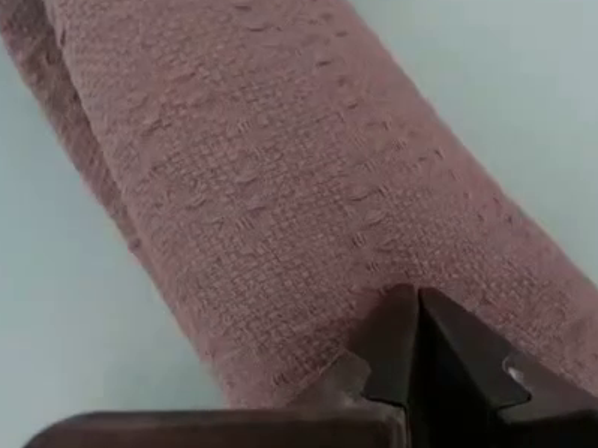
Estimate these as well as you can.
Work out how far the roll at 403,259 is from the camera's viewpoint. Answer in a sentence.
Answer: From where the picture was taken, the roll at 403,259 is about 10.4 centimeters away.
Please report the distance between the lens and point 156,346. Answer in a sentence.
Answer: The estimated depth of point 156,346 from the camera is 13.9 centimeters.
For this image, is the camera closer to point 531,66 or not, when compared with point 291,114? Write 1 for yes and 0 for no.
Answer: 0
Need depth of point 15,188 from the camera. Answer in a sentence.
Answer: The distance from the camera to point 15,188 comes out to 14.9 centimeters.
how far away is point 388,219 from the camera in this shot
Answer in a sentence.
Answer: The z-distance from the camera to point 388,219 is 10.6 centimeters.
